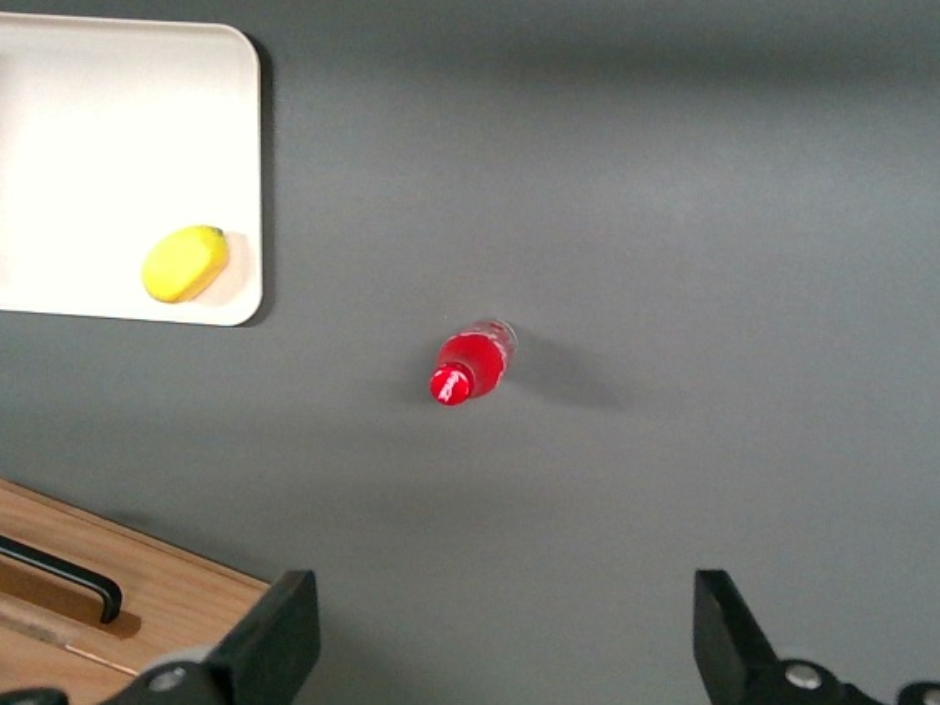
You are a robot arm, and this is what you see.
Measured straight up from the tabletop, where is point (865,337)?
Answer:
0.0 centimetres
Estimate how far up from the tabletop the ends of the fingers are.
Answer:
44.9 centimetres
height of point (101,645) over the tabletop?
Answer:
11.7 centimetres
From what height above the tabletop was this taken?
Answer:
59.3 centimetres
